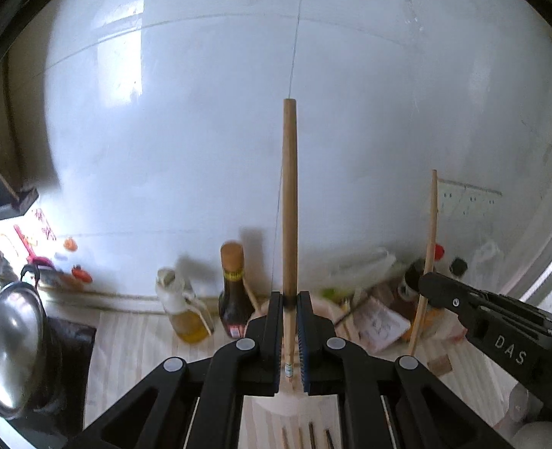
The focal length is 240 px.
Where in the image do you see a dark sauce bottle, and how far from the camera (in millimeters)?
[232,290], 350 millimeters

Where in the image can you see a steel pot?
(8,347)

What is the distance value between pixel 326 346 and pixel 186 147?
0.266 m

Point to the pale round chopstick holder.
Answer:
[285, 401]

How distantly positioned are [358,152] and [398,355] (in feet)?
1.446

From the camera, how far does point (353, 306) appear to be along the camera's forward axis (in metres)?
0.389

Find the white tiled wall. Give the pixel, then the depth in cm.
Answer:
[209, 129], 25.2 cm

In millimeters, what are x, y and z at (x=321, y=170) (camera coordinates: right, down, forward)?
(60, -73, 304)

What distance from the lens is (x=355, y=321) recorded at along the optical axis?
392 millimetres

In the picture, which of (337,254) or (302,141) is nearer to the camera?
(302,141)

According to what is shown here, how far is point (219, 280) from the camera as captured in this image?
42.9 centimetres

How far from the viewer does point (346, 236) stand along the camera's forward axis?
1.276 ft

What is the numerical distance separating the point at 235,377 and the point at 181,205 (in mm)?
290

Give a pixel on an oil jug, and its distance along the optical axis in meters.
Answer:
(184, 309), 0.347 meters

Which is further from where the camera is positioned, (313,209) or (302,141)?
(313,209)

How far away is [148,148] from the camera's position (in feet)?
0.828

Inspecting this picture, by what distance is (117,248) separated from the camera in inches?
13.71

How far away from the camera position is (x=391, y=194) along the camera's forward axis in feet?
1.114

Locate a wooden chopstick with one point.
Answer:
(289, 206)

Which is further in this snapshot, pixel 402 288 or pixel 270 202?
pixel 402 288

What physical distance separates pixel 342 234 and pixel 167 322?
0.416 meters

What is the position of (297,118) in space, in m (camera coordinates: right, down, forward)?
(0.024, -0.125, 0.255)

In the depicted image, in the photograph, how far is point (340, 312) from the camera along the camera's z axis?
11.40 inches
